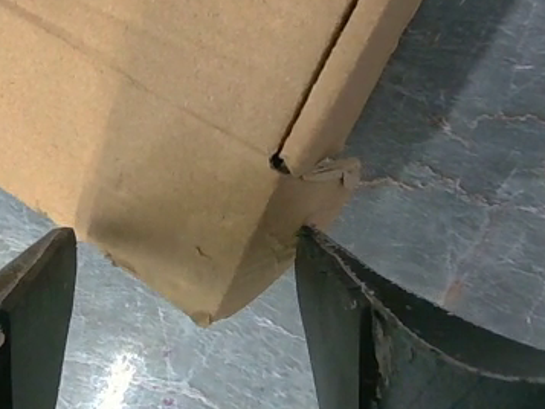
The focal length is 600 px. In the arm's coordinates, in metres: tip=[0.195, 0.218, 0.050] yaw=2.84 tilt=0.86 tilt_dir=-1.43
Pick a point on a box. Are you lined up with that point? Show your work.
Box: pixel (139, 8)
Where the gripper would land if lowered vertically: (183, 243)
Error right in the picture ≈ -0.003 m
Error up in the picture ≈ 0.056 m
Picture right, in the arm's axes = (cos(yaw), sin(yaw)) = (cos(2.84), sin(2.84)) = (-0.955, 0.297)
Picture up, in the arm's axes = (-sin(yaw), cos(yaw)) = (-0.297, -0.955)
Move = error right · picture right + error up · picture up = -0.003 · (-0.955, 0.297) + 0.056 · (-0.297, -0.955) = (-0.014, -0.054) m
Target = tip + move = (0.195, 0.218) + (-0.014, -0.054) = (0.181, 0.164) m
Distance to move = √((-0.014)² + (-0.054)²) = 0.056 m
Lined up (within 0.02 m)? 0.056 ≥ 0.02, so no
